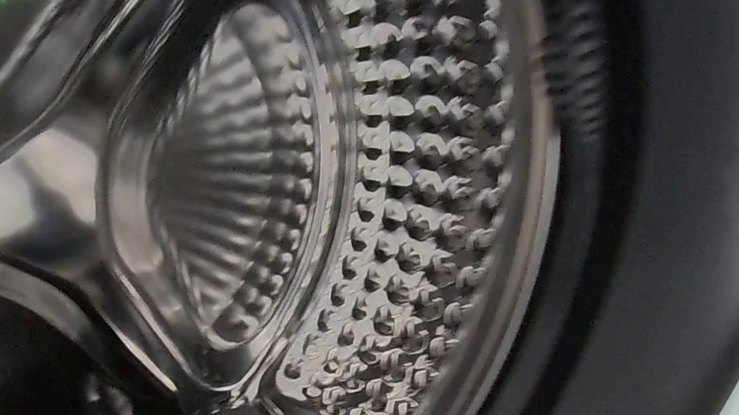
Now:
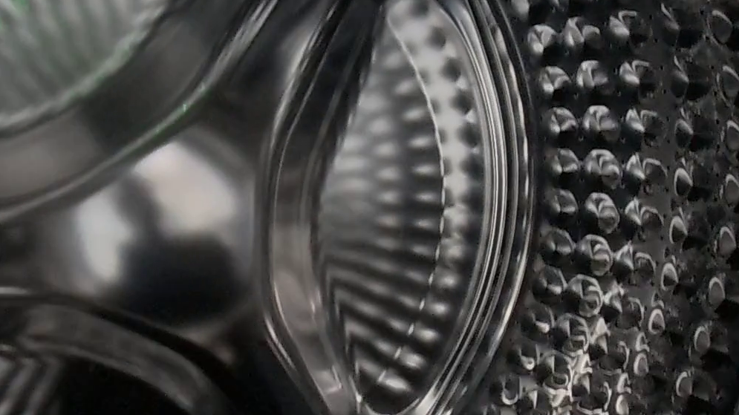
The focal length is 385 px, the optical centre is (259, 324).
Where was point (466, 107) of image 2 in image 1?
[299, 93]
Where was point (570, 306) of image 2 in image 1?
[374, 254]
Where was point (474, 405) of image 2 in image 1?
[303, 332]
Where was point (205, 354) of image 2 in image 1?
[74, 288]
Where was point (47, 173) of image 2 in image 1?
out of view
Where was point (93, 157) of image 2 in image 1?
out of view
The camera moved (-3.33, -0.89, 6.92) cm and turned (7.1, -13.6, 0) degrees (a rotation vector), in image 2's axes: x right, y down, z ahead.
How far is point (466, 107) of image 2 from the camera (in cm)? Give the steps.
In image 1: (299, 93)
Lens distortion: too large to triangulate
Depth by eye ≈ 22.1 cm
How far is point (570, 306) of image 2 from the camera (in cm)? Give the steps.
In image 1: (374, 254)
Lens distortion: too large to triangulate
Depth by eye ≈ 21.6 cm
